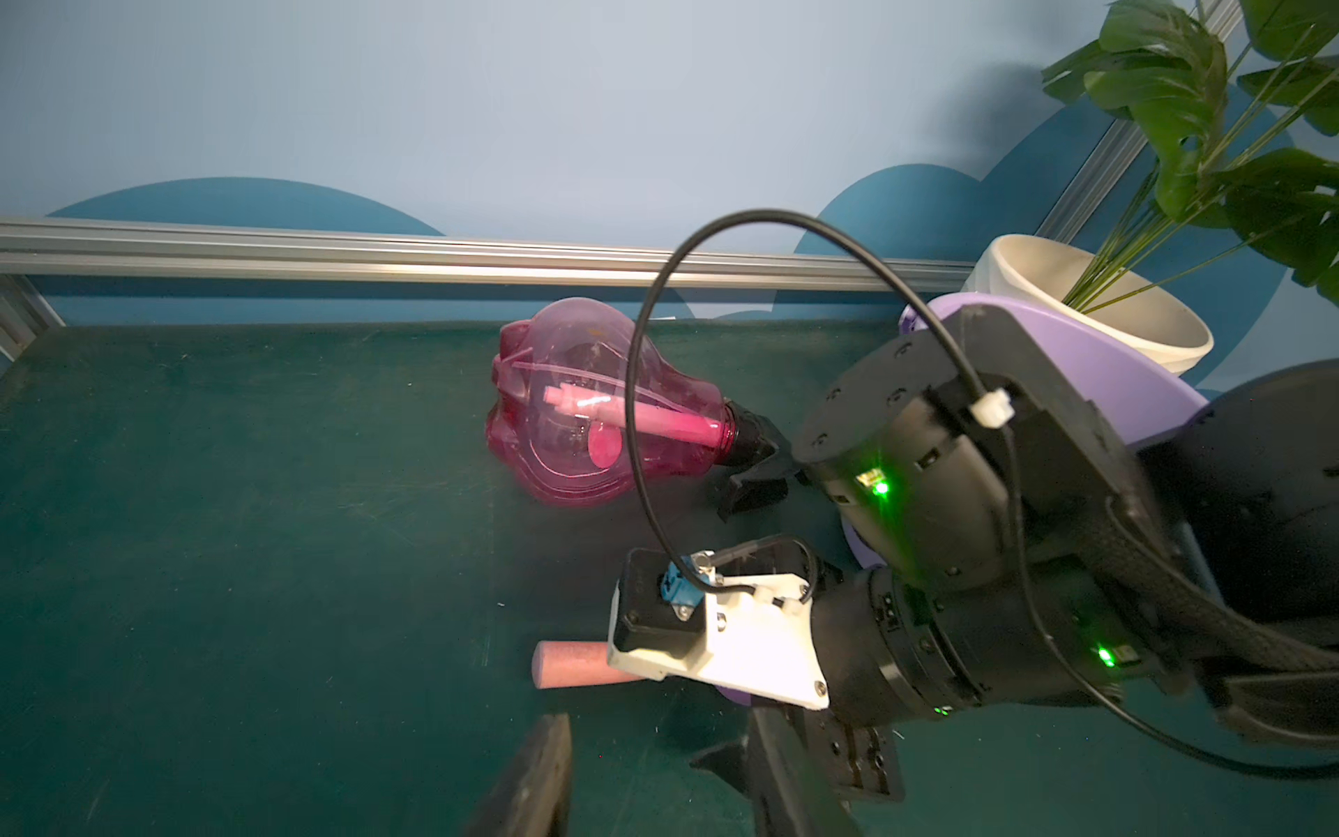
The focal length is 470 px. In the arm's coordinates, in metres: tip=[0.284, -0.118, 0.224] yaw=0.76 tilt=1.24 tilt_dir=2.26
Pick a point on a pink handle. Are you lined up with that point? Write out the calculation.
Pink handle: at (572, 663)
Spot straight below the gripper: below the image
Error right in the image: about -0.017 m
Error up in the image: about 0.075 m
Image right, in the arm's axes = (cos(yaw), sin(yaw)) = (cos(0.76), sin(0.76)) = (0.725, 0.689)
Image up, in the arm's axes = (-sin(yaw), cos(yaw)) = (-0.689, 0.725)
Move = error right * image right + error up * image up = -0.017 * (0.725, 0.689) + 0.075 * (-0.689, 0.725) = (-0.064, 0.043) m
Goal = tip + move = (0.284, -0.118) + (-0.064, 0.043) = (0.220, -0.075) m
Length of the move = sqrt((-0.064)^2 + 0.043^2) = 0.077 m
Lined up (within 0.02 m)? 0.077 >= 0.02, so no
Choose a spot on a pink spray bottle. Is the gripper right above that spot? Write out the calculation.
Pink spray bottle: at (579, 412)
Spot straight below the gripper: below the image
Error right in the image: about -0.032 m
Error up in the image: about 0.196 m
Image right, in the arm's axes = (cos(yaw), sin(yaw)) = (cos(0.76), sin(0.76)) = (0.725, 0.689)
Image up, in the arm's axes = (-sin(yaw), cos(yaw)) = (-0.689, 0.725)
Move = error right * image right + error up * image up = -0.032 * (0.725, 0.689) + 0.196 * (-0.689, 0.725) = (-0.158, 0.120) m
Goal = tip + move = (0.284, -0.118) + (-0.158, 0.120) = (0.126, 0.002) m
Length of the move = sqrt((-0.158)^2 + 0.120^2) = 0.198 m
Lined up (within 0.02 m)? 0.198 >= 0.02, so no
